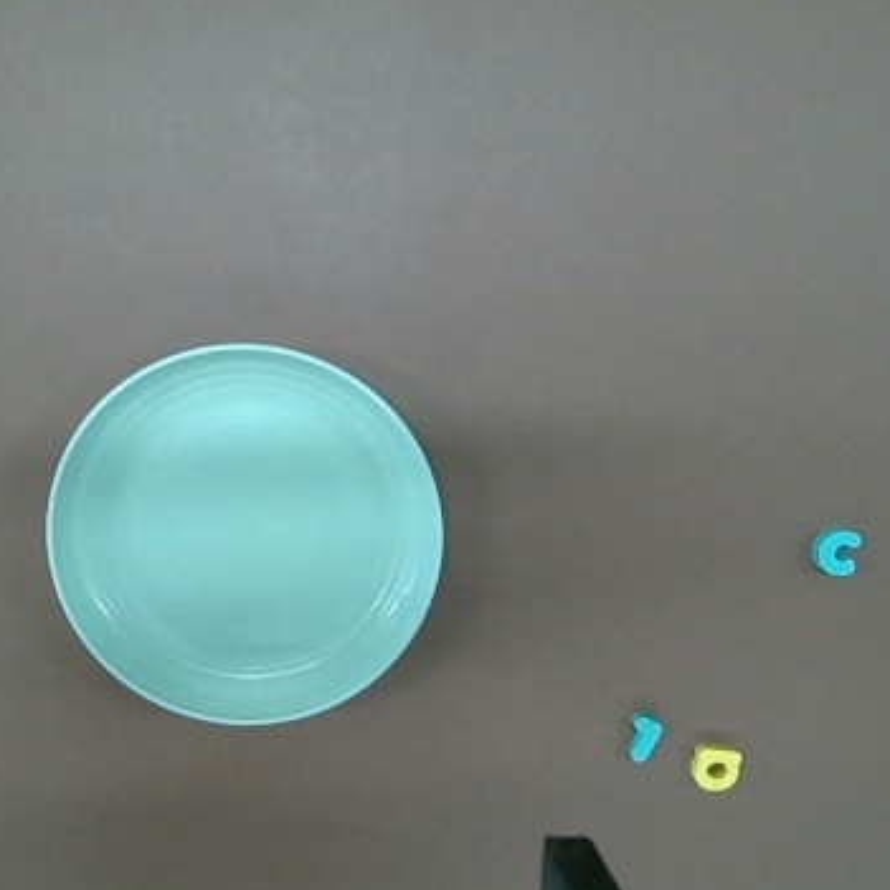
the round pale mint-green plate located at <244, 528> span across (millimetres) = 196
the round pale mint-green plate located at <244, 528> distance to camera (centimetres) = 51.2
